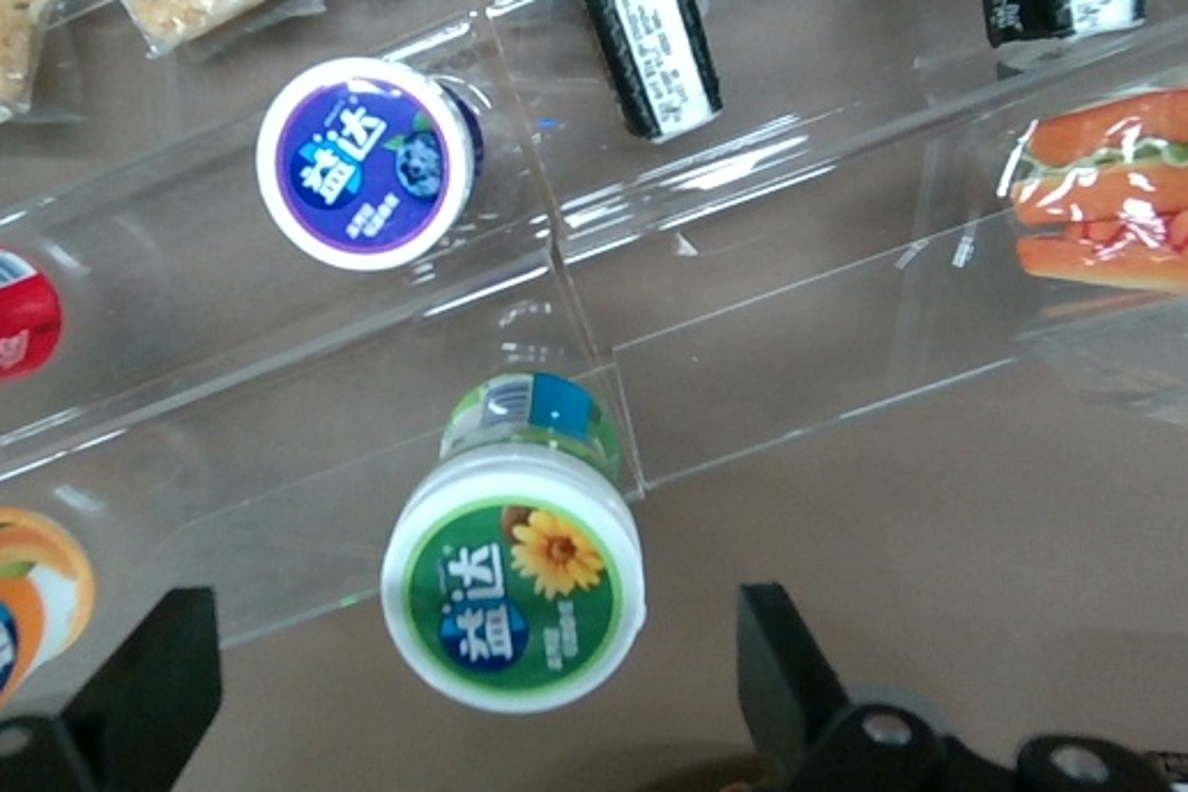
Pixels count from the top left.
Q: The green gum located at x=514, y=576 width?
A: My estimate is 5.3 centimetres.
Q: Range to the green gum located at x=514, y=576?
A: Close to 18.1 centimetres.
